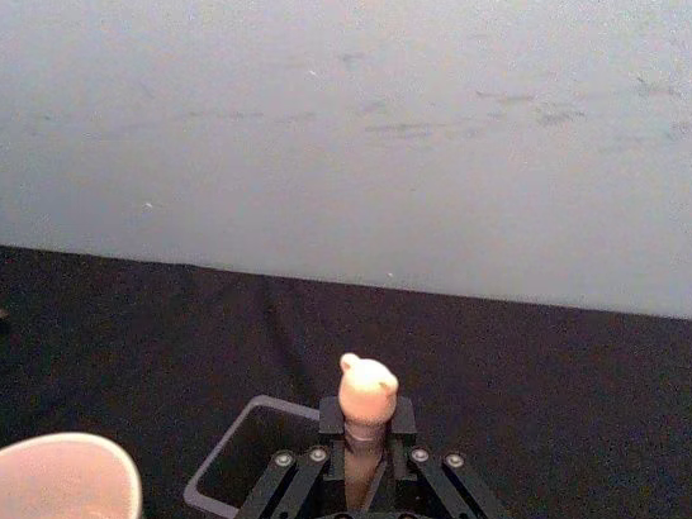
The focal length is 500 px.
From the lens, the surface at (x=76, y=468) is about 28 centimetres away.
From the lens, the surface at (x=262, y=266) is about 56 centimetres away.
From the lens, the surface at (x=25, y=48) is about 53 centimetres away.
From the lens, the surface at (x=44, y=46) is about 51 centimetres away.
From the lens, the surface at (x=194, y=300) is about 52 centimetres away.
